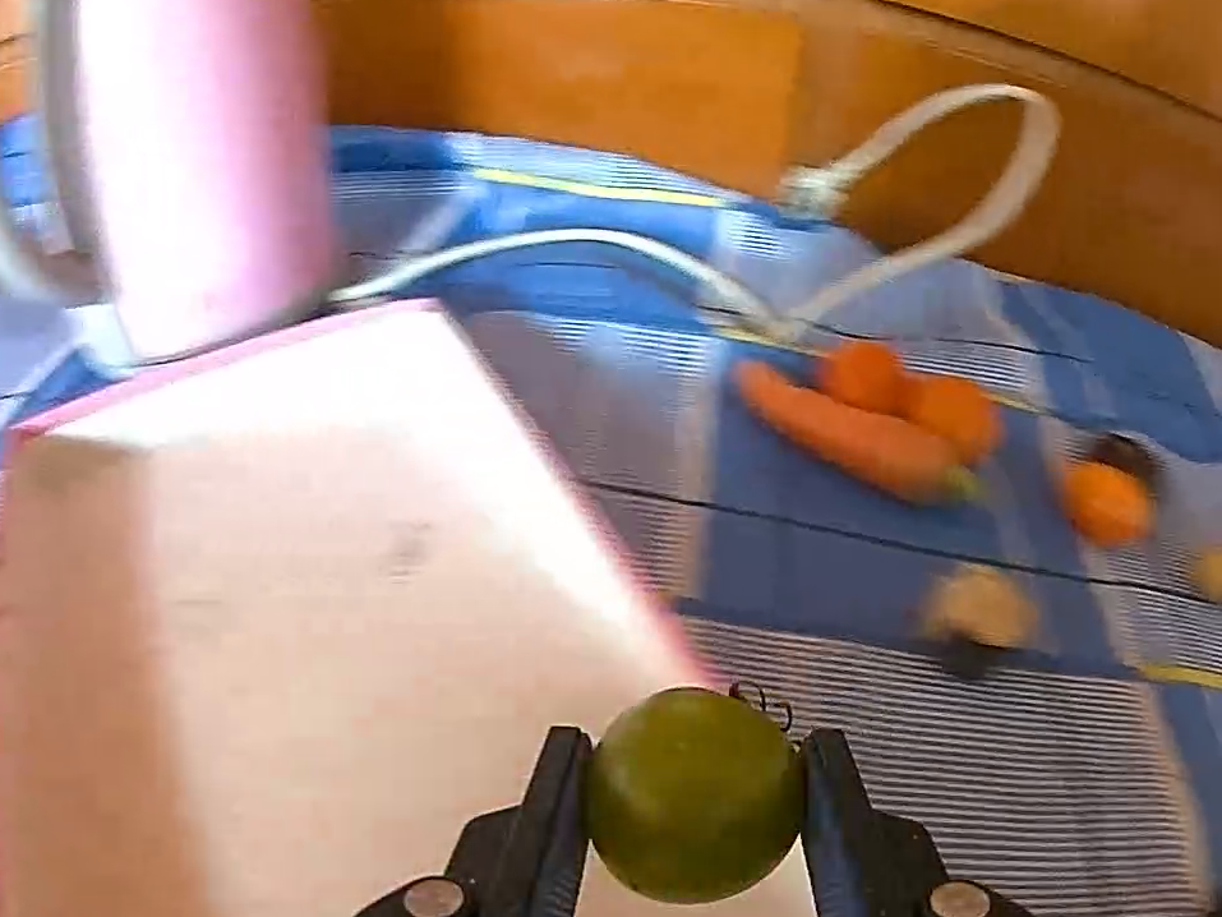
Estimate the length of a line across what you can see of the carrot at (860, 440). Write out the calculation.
True size ≈ 10.6 cm
Opposite edges: (735, 385), (973, 491)
Apparent size = √((973 − 735)² + (491 − 385)²) = 261 px
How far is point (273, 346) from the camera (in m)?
0.27
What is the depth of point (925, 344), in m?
0.39
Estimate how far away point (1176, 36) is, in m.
0.34
